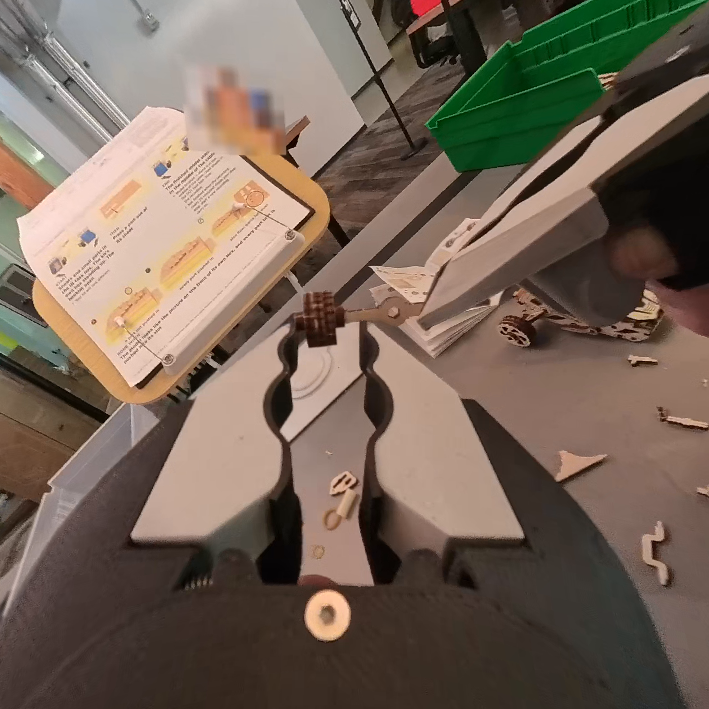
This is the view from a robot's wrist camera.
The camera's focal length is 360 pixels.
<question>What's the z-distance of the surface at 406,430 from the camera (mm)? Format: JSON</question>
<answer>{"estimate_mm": 85}</answer>
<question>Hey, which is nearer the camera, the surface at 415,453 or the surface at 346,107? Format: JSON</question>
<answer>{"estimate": "surface at 415,453"}</answer>
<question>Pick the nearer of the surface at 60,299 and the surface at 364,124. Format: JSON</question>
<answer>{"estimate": "surface at 60,299"}</answer>
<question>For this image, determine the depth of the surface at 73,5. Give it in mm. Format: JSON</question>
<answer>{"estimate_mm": 3165}</answer>
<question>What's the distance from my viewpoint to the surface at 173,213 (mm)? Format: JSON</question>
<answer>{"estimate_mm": 434}</answer>
